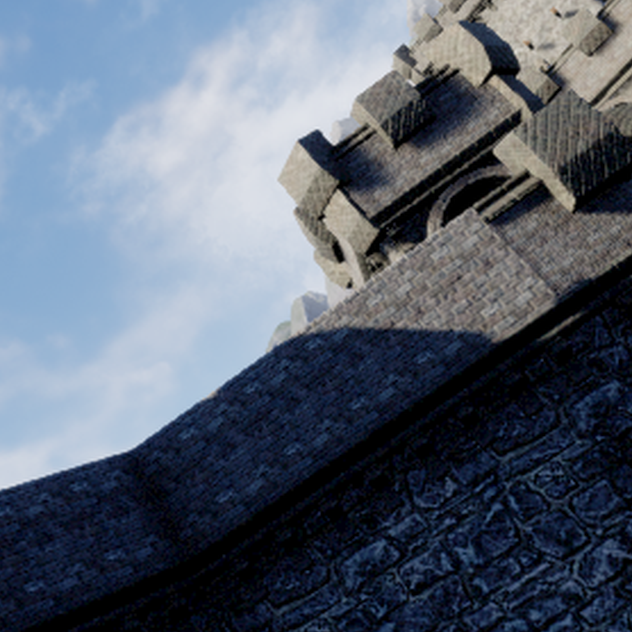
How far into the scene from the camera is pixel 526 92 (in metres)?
20.7

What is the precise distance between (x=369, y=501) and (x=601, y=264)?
19.6ft

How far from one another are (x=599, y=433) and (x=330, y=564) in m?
5.25

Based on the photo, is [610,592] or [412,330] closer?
[610,592]

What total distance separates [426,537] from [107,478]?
19.9 feet

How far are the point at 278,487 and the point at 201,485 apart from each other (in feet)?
5.06

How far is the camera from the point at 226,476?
13.7 m

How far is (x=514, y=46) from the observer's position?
52.0 meters

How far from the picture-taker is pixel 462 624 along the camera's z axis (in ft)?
40.7

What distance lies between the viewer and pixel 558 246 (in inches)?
558

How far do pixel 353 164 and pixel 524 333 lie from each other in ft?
28.7

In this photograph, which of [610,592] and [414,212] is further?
[414,212]

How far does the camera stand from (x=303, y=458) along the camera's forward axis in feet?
44.3

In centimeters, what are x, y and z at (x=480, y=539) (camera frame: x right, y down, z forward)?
(282, 396, 1288)

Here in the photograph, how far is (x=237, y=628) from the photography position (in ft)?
42.6

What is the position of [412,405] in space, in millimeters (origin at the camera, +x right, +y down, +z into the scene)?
(1697, 1689, 13465)

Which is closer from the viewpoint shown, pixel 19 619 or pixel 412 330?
pixel 19 619

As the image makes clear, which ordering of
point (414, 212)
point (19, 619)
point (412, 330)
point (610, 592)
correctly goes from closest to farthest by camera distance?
1. point (19, 619)
2. point (610, 592)
3. point (412, 330)
4. point (414, 212)

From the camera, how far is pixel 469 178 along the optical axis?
20069mm

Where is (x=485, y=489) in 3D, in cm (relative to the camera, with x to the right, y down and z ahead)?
(295, 315, 1319)

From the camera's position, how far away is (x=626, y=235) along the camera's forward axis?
14.1 m

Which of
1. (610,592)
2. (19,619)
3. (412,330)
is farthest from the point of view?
(412,330)

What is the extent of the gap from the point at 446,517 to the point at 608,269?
207 inches
